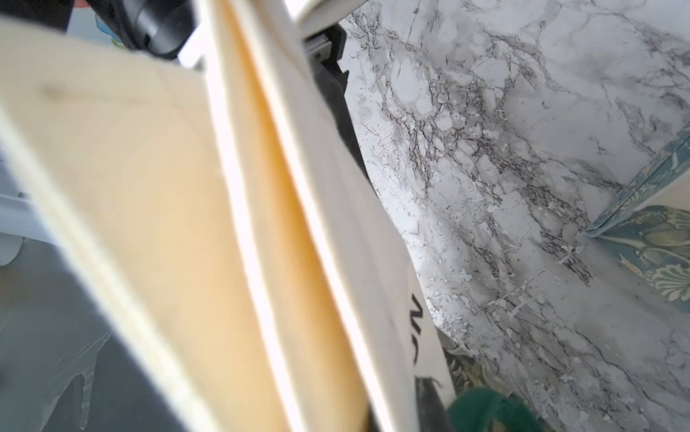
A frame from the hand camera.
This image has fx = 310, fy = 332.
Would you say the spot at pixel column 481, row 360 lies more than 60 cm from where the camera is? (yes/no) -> No.
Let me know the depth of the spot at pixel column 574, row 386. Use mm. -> 283
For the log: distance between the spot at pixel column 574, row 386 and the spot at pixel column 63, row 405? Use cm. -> 70.1
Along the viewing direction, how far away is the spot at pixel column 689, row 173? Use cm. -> 18.8
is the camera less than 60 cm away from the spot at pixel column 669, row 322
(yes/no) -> Yes.
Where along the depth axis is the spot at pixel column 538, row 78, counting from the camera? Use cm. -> 39.6
